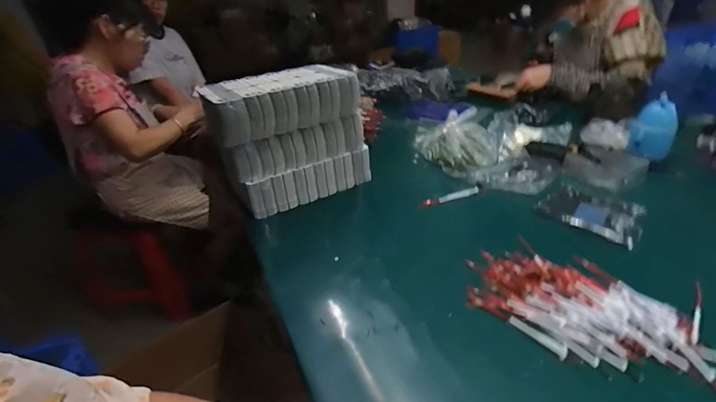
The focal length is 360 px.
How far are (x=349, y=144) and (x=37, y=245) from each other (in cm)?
118.6

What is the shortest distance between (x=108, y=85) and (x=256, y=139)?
61.7 centimetres

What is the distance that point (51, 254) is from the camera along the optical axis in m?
1.251

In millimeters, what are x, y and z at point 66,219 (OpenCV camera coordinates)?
(-986, 61, 1203)

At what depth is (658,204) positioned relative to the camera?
691mm

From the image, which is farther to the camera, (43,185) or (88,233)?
(88,233)

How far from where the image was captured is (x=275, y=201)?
0.767 meters

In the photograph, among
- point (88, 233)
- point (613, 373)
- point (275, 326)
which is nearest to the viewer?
point (613, 373)

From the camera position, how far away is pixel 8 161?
1.051m

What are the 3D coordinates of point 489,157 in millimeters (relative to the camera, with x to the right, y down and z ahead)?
(314, -104, 849)

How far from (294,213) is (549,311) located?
0.515 metres

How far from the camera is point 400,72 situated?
1359mm

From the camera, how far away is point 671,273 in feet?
1.906

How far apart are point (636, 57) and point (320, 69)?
0.937 metres

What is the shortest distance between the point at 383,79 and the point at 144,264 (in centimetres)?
114.5

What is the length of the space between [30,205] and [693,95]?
2.953m

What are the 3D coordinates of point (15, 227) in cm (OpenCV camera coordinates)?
(-114.3, 8.9, 118.6)

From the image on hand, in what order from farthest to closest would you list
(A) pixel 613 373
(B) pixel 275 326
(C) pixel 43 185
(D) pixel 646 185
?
1. (C) pixel 43 185
2. (D) pixel 646 185
3. (B) pixel 275 326
4. (A) pixel 613 373

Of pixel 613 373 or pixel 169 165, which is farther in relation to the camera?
pixel 169 165

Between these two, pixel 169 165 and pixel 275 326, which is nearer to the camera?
pixel 275 326

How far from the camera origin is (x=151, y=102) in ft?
4.014

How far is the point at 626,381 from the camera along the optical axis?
16.21 inches

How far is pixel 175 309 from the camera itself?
143.0 centimetres
